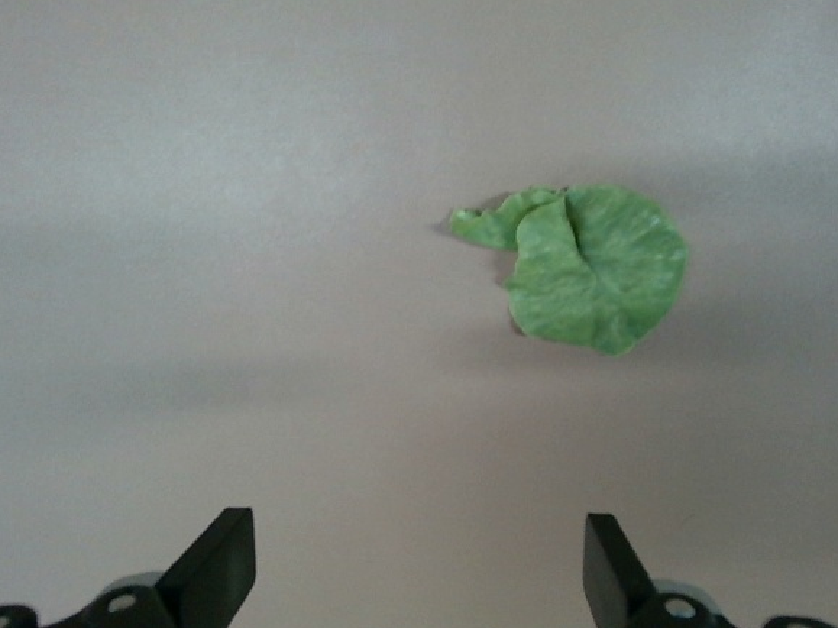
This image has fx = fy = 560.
width across the leaf at [601, 264] (mm) = 106
measured depth of the leaf at [601, 264] (mm) = 348
